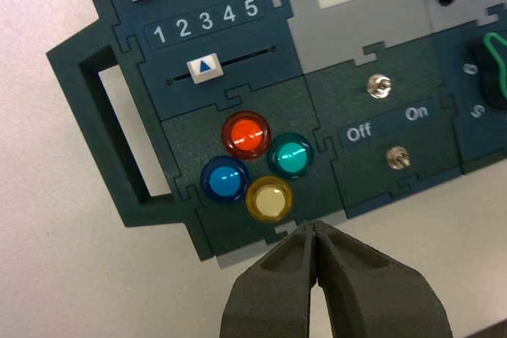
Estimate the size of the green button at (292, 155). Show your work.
Real size ≈ 2.1 cm
Edge pixels: (292, 142), (292, 173)
Size in the image = 173 − 142 = 31 px
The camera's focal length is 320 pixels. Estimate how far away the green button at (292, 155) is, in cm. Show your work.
Depth = focal length × real size / size in the image = 320 × 2.1 / 31 = 21.7 cm
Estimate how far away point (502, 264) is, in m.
0.37
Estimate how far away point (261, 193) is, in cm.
21.5
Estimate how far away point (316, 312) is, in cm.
34.2
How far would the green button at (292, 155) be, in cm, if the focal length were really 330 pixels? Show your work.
Depth = focal length × real size / size in the image = 330 × 2.1 / 31 = 22.4 cm
